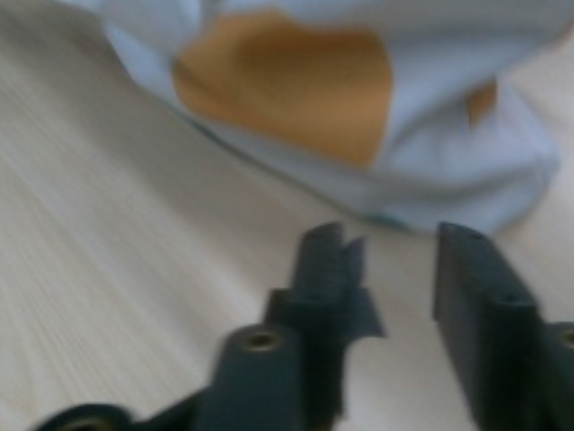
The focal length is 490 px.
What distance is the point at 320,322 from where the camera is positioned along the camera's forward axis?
7.4 centimetres

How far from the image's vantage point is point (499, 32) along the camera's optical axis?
0.155 meters

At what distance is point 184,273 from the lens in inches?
8.17

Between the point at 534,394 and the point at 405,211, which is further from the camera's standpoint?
the point at 405,211

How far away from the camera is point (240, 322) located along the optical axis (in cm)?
19.1

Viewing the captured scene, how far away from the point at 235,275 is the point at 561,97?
0.225 meters

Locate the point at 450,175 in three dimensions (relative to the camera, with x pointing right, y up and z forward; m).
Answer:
(0.064, 0.016, 0.183)

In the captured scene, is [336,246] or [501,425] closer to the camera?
[501,425]

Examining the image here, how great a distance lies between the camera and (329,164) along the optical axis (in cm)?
19.1

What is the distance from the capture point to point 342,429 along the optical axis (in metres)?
0.160

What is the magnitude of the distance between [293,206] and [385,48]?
0.301 ft

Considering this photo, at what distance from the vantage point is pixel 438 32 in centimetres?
15.3

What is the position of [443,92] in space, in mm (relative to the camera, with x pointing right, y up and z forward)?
(53, 42, 161)

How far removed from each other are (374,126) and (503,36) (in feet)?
0.173

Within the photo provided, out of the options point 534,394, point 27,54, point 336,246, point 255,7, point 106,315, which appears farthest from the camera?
point 27,54

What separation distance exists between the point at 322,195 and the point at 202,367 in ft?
0.314

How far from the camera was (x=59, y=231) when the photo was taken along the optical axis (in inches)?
8.93

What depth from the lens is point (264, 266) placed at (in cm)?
20.7

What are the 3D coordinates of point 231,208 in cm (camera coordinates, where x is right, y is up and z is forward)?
(-2.5, 0.3, 23.0)

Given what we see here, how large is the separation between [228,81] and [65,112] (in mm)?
144

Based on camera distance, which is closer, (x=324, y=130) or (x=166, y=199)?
(x=324, y=130)

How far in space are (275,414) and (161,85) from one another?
0.563 feet

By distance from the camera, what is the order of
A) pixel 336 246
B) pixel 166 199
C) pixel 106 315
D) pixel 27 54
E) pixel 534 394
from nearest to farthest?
1. pixel 534 394
2. pixel 336 246
3. pixel 106 315
4. pixel 166 199
5. pixel 27 54
